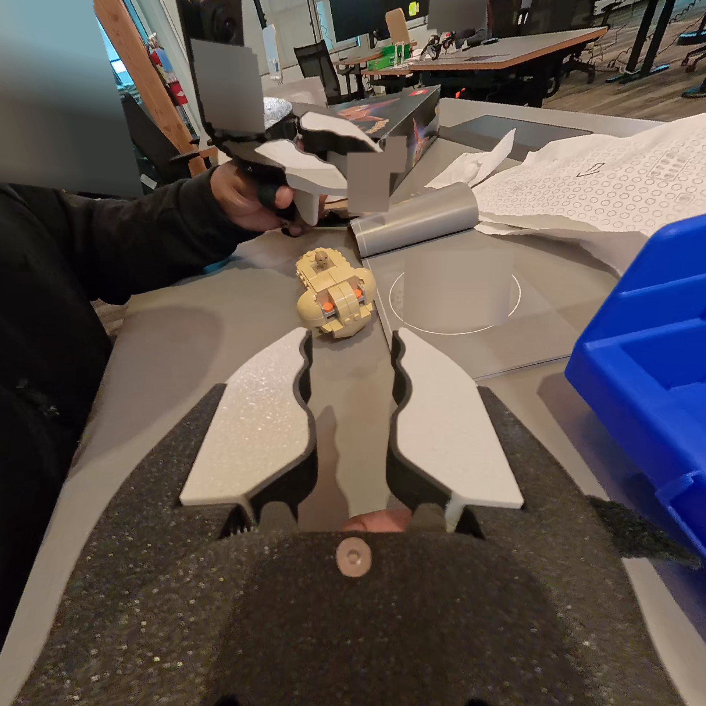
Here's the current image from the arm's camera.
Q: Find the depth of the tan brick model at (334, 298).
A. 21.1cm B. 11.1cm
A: A.
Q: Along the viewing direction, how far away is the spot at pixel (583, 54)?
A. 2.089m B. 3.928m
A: B.
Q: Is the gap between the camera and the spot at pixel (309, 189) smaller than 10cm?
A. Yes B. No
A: B.
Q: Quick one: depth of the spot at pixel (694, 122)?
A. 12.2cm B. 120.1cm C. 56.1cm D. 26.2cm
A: D.
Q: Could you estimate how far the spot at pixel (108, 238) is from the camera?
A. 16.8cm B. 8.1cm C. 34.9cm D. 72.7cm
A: C.
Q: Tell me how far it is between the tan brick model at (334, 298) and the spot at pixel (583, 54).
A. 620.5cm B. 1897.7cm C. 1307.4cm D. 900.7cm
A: A.
